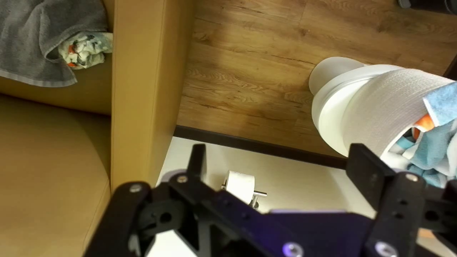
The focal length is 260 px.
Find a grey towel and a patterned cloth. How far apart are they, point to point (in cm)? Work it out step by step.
Grey towel: at (36, 46), depth ≈ 68.0 cm
Patterned cloth: at (85, 50), depth ≈ 70.7 cm
Difference across the image ≈ 11.3 cm
Depth difference = 70.7 − 68.0 = 2.7 cm
Straight-line distance = √(difference across the image² + depth difference²) = √(11.3² + 2.7²) = 11.6 cm
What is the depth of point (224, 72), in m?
1.319
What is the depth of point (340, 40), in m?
1.251
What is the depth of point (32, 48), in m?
0.684
